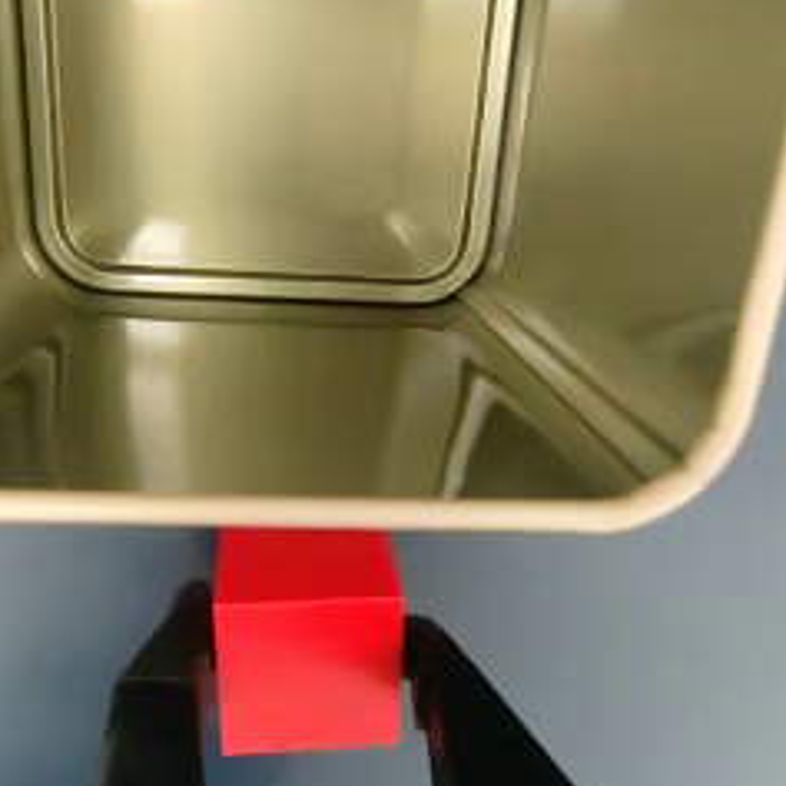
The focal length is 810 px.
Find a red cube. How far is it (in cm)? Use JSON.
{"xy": [310, 645], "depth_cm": 13.5}
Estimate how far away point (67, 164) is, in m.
0.141
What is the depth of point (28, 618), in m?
0.164
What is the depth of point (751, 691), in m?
0.200
